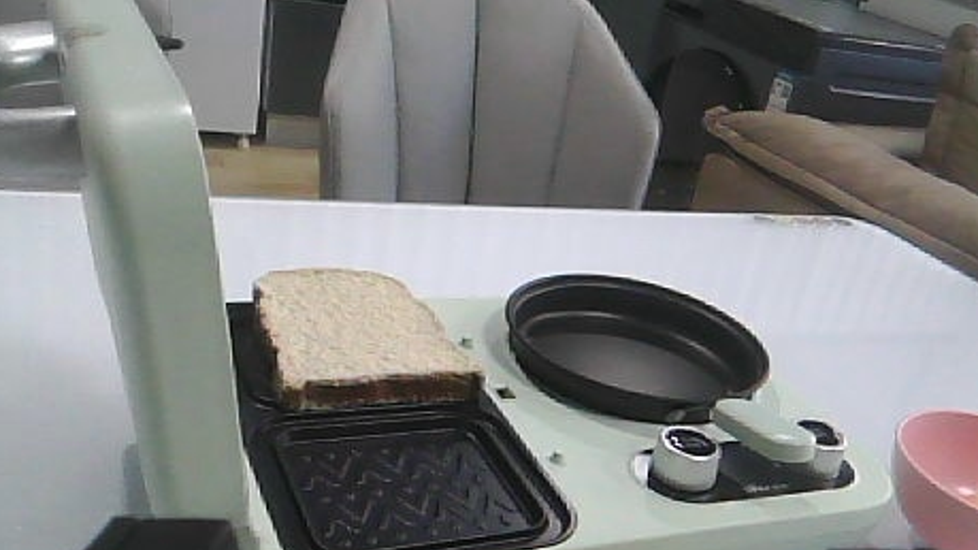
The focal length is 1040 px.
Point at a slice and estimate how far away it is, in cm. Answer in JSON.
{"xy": [350, 337], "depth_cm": 56.8}
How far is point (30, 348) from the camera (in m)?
0.64
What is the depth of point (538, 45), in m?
1.48
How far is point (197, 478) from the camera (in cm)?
36.4
